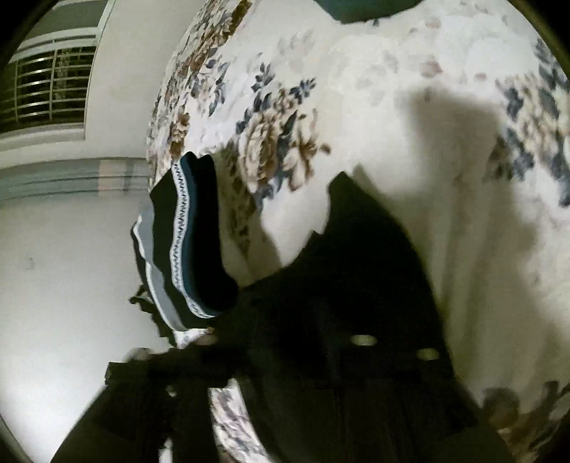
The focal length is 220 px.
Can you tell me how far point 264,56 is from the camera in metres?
0.168

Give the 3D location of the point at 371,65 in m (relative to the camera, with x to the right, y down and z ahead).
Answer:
(0.061, -0.118, 0.104)

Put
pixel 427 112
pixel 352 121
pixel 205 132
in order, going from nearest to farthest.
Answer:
pixel 427 112, pixel 352 121, pixel 205 132

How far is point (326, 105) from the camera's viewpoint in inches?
5.31

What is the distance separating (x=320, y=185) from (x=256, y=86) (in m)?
0.133

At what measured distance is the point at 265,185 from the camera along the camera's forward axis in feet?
0.608

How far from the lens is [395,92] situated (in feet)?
0.324

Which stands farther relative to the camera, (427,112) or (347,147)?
(347,147)

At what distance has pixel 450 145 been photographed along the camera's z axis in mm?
84

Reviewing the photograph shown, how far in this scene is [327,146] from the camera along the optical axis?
5.52 inches

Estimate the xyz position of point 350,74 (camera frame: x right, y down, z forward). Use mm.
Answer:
(48, -116, 116)

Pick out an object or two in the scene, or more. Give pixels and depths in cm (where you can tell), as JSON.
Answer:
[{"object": "floral bedsheet", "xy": [374, 106], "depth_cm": 11.1}, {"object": "barred window", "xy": [49, 89]}]

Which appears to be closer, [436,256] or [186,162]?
[436,256]

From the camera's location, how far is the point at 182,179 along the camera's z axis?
17.2 centimetres

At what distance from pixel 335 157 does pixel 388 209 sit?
0.167 ft

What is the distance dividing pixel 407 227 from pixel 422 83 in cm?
9.1

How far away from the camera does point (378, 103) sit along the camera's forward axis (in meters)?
0.109

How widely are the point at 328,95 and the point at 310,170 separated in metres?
0.060
